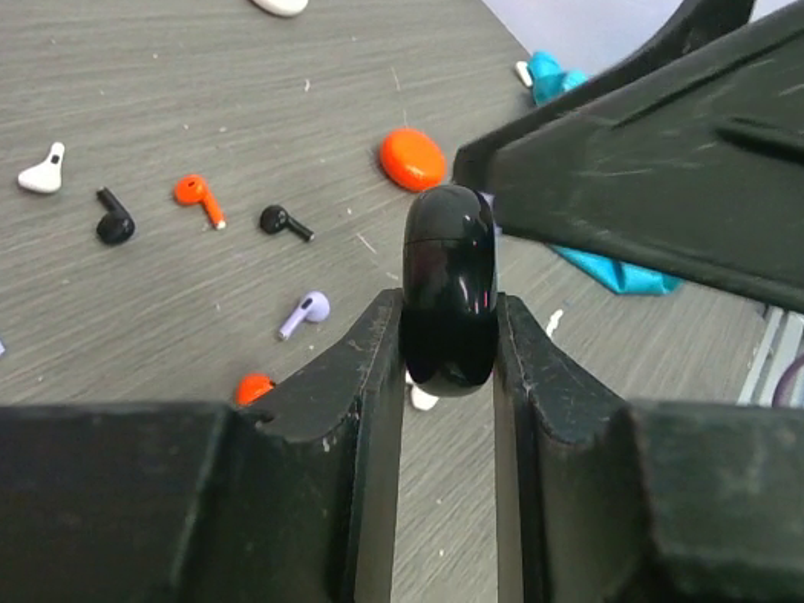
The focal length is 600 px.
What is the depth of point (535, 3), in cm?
70.7
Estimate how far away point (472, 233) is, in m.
0.126
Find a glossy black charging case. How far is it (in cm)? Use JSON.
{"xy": [451, 270], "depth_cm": 12.0}
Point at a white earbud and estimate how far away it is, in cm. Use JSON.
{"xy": [40, 169], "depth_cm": 27.5}
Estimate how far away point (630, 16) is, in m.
0.650
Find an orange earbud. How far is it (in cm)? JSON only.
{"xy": [195, 193], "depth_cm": 31.7}
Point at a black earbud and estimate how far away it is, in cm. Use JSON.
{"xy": [111, 221], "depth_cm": 28.2}
